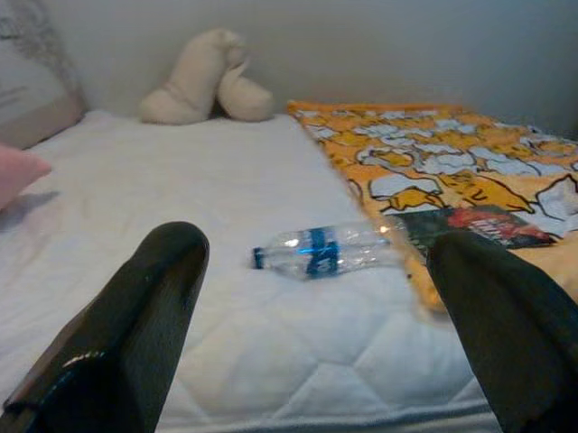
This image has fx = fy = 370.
### What's the spatial distance between the spot at column 490, row 131 and the spot at column 246, row 332 (centimetres)?
104.4

### which one closer to camera, the spot at column 226, row 200 or the spot at column 379, row 282?
spot at column 379, row 282

### Let me know the depth of the spot at column 558, row 260. I need it in centimetres.
41.7

### Is the spot at column 490, row 131 nearer to the camera than the spot at column 167, row 200, or the other way round?
spot at column 167, row 200

### Work out how far the spot at column 246, row 332 is from the camera's viewpoint. I need it in centimetres.
39.4

### How far back from the lens is the spot at column 320, row 299 (centimetres)?
43.6

